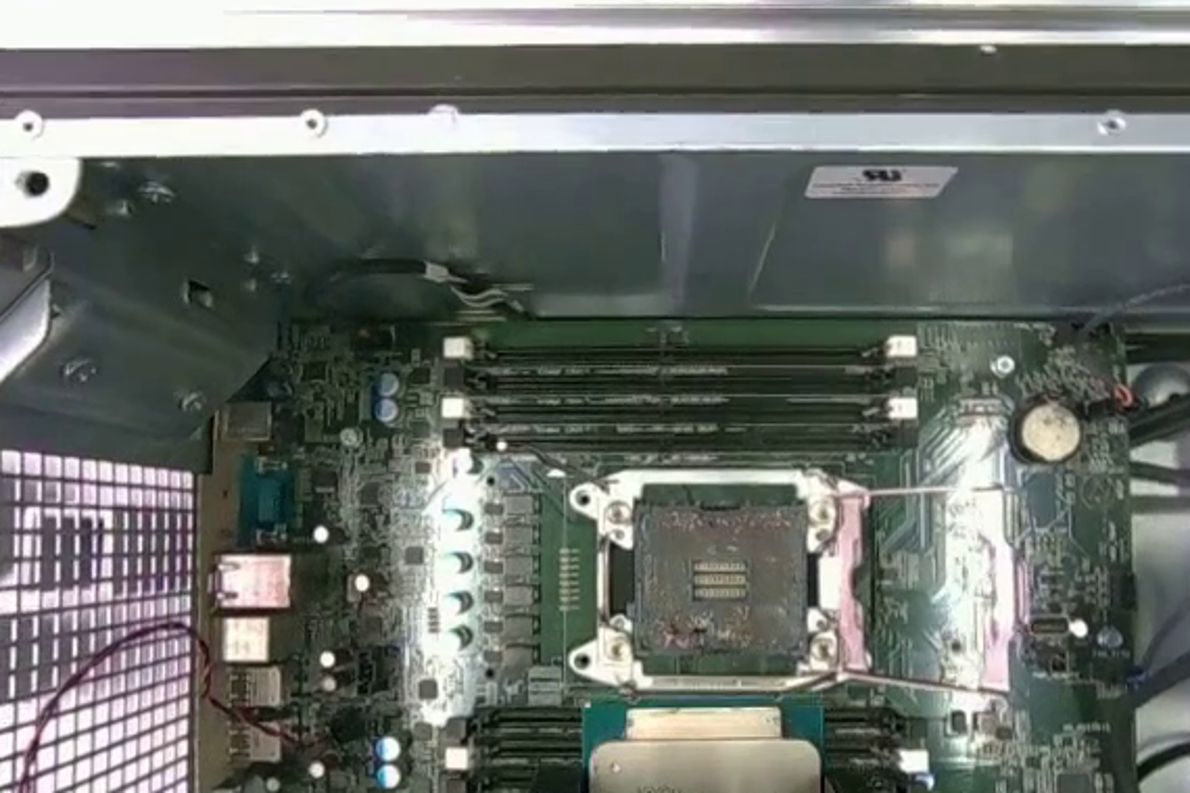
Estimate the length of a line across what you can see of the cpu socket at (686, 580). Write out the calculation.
Real span ≈ 8.6 cm
Edges: (598, 580), (850, 580)
Span in the image = 850 − 598 = 252 px
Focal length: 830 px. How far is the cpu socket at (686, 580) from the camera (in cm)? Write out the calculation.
Depth = focal length × real span ÷ span in the image = 830 × 8.6 ÷ 252 = 28.3 cm
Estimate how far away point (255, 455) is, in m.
0.285
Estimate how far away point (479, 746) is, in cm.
27.3
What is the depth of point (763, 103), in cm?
14.2
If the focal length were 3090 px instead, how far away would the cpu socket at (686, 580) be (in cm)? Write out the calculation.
Depth = focal length × real span ÷ span in the image = 3090 × 8.6 ÷ 252 = 105.5 cm
